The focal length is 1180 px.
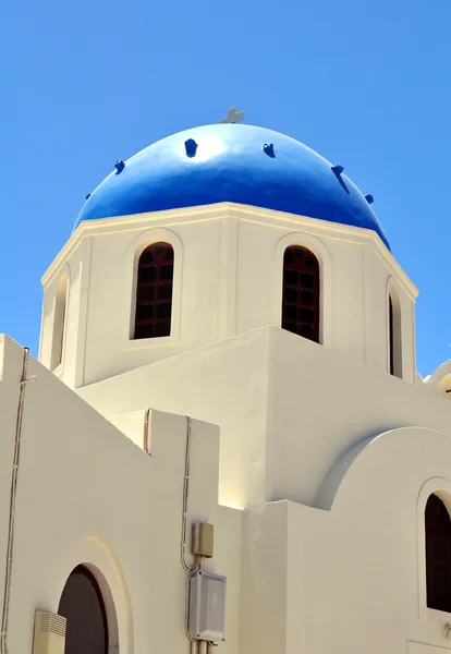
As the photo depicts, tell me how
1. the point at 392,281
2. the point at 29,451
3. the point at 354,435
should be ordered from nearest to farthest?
the point at 29,451, the point at 354,435, the point at 392,281

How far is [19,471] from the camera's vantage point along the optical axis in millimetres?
8727

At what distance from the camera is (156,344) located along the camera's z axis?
13.9m

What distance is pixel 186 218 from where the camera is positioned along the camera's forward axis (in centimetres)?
1432

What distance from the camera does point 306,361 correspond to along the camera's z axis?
12422 mm

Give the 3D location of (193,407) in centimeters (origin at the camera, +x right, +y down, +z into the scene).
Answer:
(-34, 85, 1258)

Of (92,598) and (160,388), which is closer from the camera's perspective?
(92,598)

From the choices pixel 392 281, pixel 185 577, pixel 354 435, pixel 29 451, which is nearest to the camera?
pixel 29 451

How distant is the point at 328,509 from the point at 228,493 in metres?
1.02

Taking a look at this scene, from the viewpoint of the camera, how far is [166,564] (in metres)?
10.7

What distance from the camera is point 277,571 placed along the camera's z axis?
11.2 m

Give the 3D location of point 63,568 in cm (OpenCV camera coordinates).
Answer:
(-128, 191, 934)

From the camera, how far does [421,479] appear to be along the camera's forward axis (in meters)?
12.9

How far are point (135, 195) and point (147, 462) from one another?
199 inches

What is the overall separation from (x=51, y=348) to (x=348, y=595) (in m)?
5.51

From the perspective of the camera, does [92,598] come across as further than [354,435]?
No

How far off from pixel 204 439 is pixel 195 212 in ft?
12.5

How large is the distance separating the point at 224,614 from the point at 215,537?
0.71 meters

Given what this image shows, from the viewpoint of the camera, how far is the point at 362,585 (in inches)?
465

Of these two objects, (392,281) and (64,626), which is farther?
(392,281)

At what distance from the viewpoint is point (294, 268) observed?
14.4 metres

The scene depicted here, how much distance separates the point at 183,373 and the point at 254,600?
2.69 m

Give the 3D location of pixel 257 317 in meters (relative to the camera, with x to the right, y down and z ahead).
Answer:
(0.38, -0.11, 13.89)
